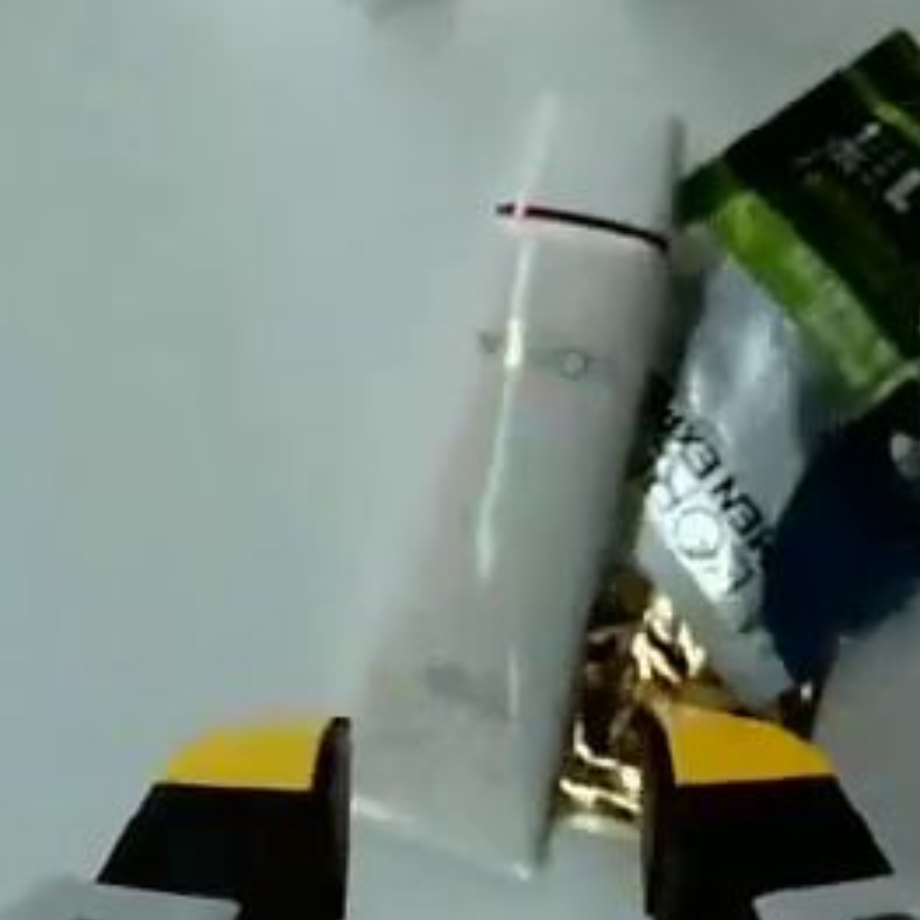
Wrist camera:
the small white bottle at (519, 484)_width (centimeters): 3.8
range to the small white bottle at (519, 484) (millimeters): 155
